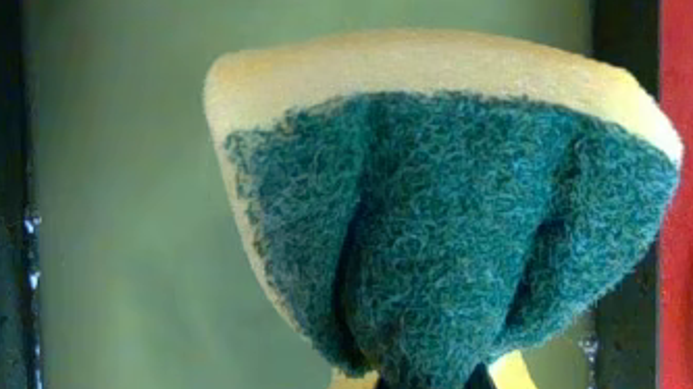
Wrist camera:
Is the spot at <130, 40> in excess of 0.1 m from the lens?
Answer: Yes
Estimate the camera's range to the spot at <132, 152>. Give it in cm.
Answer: 21.9 cm
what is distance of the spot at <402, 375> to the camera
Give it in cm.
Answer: 7.6 cm
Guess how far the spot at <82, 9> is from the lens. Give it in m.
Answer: 0.215 m
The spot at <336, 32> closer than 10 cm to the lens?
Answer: No
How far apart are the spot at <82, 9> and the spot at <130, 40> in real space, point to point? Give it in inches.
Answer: 0.7 in
